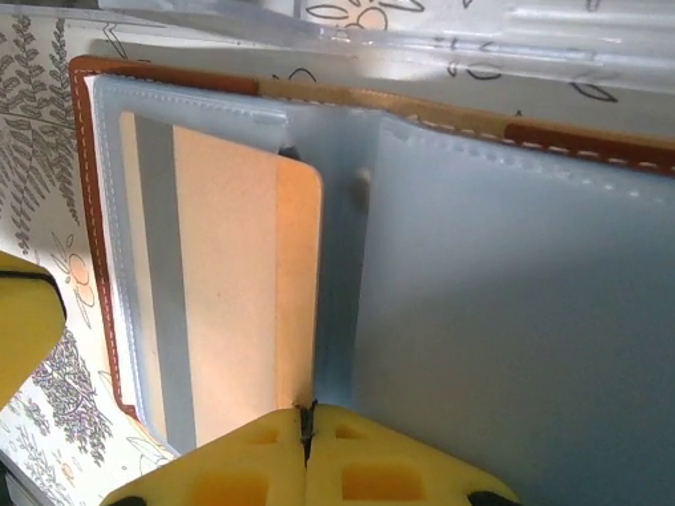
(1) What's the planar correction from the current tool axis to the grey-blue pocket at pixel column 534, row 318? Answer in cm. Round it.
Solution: Approximately 3 cm right and 4 cm up.
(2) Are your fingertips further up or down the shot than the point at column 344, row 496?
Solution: In the shot, the fingertips appear further up.
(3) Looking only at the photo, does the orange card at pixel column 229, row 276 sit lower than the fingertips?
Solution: No.
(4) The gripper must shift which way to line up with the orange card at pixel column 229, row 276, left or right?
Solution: Left, no doubt.
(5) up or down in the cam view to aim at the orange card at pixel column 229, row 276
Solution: Needs to go up.
